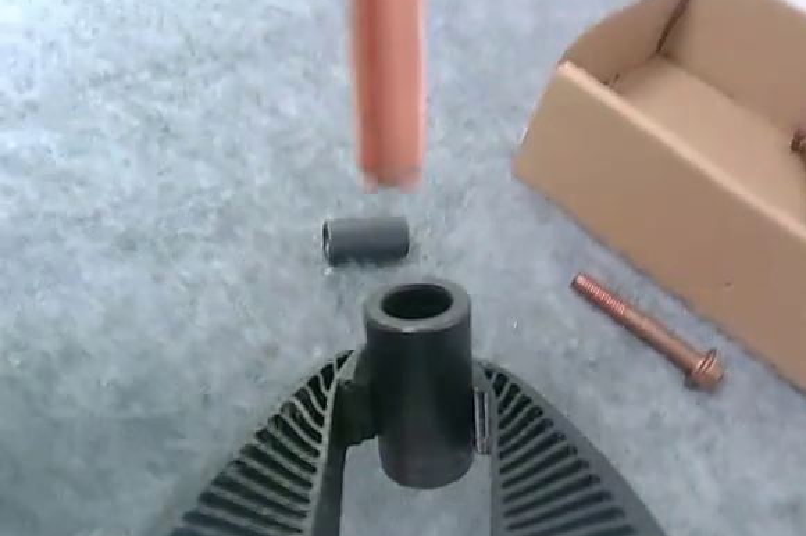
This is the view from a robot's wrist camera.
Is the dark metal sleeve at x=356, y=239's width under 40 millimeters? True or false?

true

